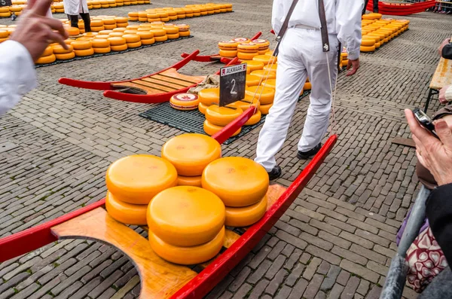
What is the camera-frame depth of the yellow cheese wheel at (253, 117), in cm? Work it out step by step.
Edge pixels: (258, 109), (244, 125)
True size across the view ≈ 30.9 cm
Apparent size = √((258 - 244)² + (125 - 109)²) = 21 px
Focal length ≈ 340 px
Depth = focal length × true size / apparent size = 340 × 30.9 / 21 = 500.3 cm
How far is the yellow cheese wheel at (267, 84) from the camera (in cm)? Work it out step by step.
Edge pixels: (261, 83), (275, 83)
True size across the view ≈ 22.7 cm
Apparent size = 275 - 261 = 14 px
Depth = focal length × true size / apparent size = 340 × 22.7 / 14 = 551.3 cm
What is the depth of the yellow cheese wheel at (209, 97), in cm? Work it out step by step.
Edge pixels: (198, 96), (219, 96)
True size across the view ≈ 31.3 cm
Apparent size = 219 - 198 = 21 px
Depth = focal length × true size / apparent size = 340 × 31.3 / 21 = 506.8 cm
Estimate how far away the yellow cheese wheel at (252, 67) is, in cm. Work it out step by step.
Edge pixels: (241, 62), (264, 66)
True size across the view ≈ 41.4 cm
Apparent size = √((264 - 241)² + (66 - 62)²) = 23 px
Depth = focal length × true size / apparent size = 340 × 41.4 / 23 = 612.0 cm
